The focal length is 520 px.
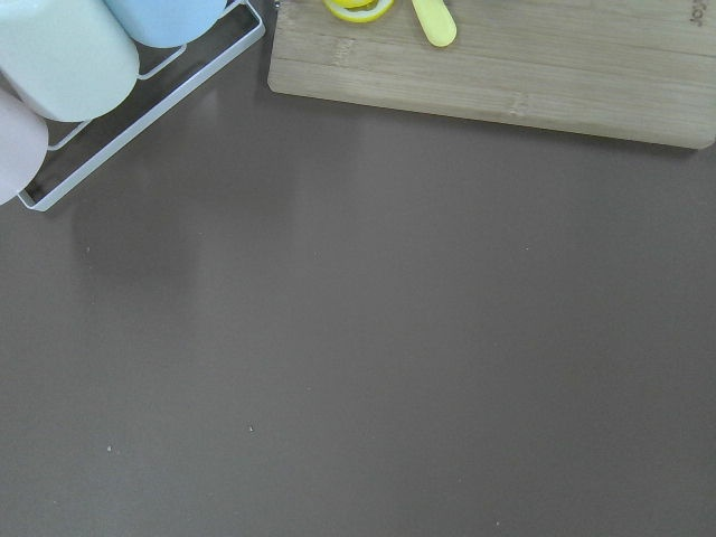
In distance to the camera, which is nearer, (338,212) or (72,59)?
(72,59)

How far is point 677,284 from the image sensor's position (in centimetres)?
38.6

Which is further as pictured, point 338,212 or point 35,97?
point 338,212

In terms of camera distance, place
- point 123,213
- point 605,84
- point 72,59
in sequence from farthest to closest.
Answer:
point 123,213
point 605,84
point 72,59

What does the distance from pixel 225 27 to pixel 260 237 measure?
16.5 centimetres

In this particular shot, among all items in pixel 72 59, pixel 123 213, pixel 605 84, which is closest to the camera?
pixel 72 59

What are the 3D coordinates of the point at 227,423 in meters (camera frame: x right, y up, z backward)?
(-0.099, -0.115, -0.393)

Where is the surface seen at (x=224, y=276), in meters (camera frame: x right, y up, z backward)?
(-0.102, -0.004, -0.397)

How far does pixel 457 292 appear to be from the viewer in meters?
0.39

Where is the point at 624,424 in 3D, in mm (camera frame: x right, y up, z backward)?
(197, -113, -384)

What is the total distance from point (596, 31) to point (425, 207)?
0.18 meters

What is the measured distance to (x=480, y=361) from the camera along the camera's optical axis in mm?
389

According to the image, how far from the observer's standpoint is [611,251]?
38.8 centimetres

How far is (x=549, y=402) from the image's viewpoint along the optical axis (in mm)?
386

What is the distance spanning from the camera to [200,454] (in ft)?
1.29

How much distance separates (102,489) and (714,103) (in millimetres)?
536

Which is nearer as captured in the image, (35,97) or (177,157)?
(35,97)

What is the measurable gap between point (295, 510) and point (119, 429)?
14.8cm

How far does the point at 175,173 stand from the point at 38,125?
0.341 ft

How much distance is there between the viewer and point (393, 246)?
39.4cm

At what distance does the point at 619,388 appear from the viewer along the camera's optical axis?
0.39 m

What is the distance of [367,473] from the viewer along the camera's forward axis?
38.8cm

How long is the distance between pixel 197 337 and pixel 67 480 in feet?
0.48
